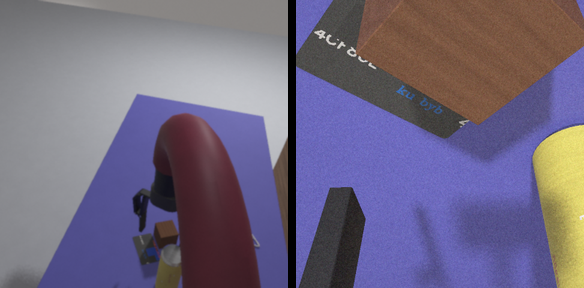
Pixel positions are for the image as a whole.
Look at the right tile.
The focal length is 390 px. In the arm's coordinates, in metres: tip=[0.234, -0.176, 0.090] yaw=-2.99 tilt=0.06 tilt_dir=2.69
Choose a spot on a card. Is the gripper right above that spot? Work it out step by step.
Card: pixel (361, 76)
Where the gripper would land: (484, 72)
Gap right in the picture ≈ -0.057 m
Gap up in the picture ≈ 0.001 m
Picture right, in the arm's axes = (cos(yaw), sin(yaw)) = (cos(-2.99), sin(-2.99)) = (-0.989, -0.151)
Picture up, in the arm's axes = (-sin(yaw), cos(yaw)) = (0.151, -0.989)
Move = gap right × picture right + gap up × picture up = -0.057 × (-0.989, -0.151) + 0.001 × (0.151, -0.989) = (0.057, 0.008) m
Target = tip + move = (0.234, -0.176) + (0.057, 0.008) = (0.291, -0.168) m
Distance to move = √(0.057² + 0.008²) = 0.058 m
Lined up (within 0.02 m)? 0.058 ≥ 0.02, so no
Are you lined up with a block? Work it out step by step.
Block: pixel (470, 22)
Where the gripper would land: (484, 72)
Gap right in the picture ≈ -0.008 m
Gap up in the picture ≈ 0.060 m
Picture right, in the arm's axes = (cos(yaw), sin(yaw)) = (cos(-2.99), sin(-2.99)) = (-0.989, -0.151)
Picture up, in the arm's axes = (-sin(yaw), cos(yaw)) = (0.151, -0.989)
Move = gap right × picture right + gap up × picture up = -0.008 × (-0.989, -0.151) + 0.060 × (0.151, -0.989) = (0.017, -0.058) m
Target = tip + move = (0.234, -0.176) + (0.017, -0.058) = (0.251, -0.234) m
Distance to move = √(0.017² + (-0.058)²) = 0.060 m
Lined up (within 0.02 m)? 0.060 ≥ 0.02, so no
